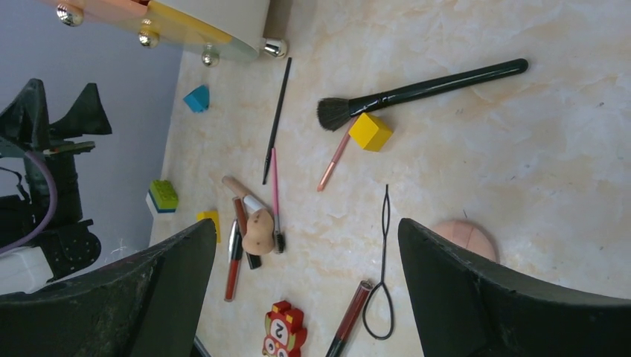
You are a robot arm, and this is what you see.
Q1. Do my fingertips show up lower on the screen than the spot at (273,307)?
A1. no

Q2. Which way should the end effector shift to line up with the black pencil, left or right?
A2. left

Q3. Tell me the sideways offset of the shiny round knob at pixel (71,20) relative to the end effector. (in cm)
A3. 23.3 left

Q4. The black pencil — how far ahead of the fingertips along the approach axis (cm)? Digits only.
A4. 26.4

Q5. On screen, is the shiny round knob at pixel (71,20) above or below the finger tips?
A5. above

